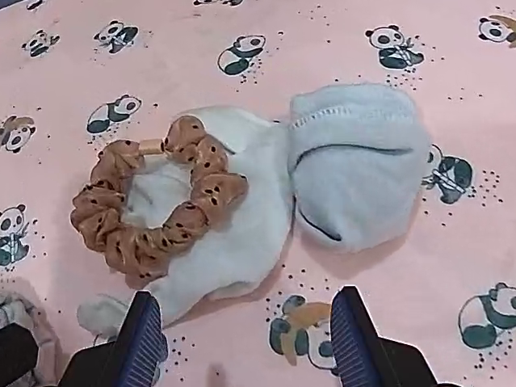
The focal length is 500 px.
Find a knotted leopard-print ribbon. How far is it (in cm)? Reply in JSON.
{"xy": [140, 254], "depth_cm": 18.9}
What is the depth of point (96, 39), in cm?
31.6
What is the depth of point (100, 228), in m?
0.197
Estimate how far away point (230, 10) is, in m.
0.300
